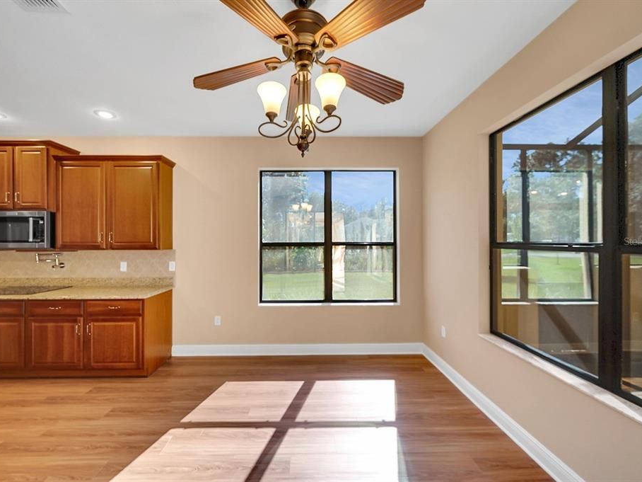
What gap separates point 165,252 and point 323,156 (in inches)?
90.3

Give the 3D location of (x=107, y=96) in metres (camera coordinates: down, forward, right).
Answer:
(-1.29, 3.05, -1.91)

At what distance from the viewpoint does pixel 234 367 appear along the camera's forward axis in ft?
12.7

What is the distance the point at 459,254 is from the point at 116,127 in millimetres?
3931

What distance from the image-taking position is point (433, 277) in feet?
13.5

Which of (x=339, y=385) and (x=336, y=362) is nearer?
(x=339, y=385)

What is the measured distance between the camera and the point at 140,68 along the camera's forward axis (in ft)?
8.48

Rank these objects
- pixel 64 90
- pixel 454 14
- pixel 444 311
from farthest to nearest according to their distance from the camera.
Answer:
pixel 444 311 → pixel 64 90 → pixel 454 14

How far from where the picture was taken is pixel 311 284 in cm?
448

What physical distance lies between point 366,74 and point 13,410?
3769 mm

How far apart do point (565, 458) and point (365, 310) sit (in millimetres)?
2514

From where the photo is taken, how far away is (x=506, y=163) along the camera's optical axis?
9.43 ft

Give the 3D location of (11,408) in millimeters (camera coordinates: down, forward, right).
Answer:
(1425, 2882, -2644)

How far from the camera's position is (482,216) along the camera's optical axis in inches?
120

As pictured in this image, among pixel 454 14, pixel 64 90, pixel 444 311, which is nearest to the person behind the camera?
pixel 454 14

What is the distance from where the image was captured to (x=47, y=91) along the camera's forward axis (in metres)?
2.93

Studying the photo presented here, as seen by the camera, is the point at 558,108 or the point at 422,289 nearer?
the point at 558,108

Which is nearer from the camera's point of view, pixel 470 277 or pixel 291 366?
pixel 470 277

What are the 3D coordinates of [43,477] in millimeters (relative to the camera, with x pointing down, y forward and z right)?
(1431, 2052, -1683)

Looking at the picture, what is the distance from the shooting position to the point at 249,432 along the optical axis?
2.55m

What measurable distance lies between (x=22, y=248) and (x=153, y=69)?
8.61ft

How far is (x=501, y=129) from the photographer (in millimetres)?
2888

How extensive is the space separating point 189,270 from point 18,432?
6.97 ft
